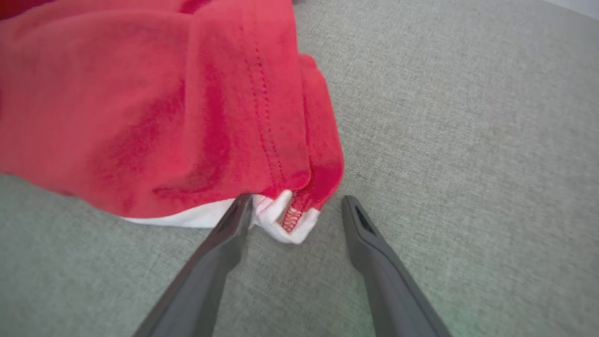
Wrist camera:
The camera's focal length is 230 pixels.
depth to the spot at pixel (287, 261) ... 9 cm
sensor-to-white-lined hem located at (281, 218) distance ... 9 cm
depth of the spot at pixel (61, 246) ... 11 cm
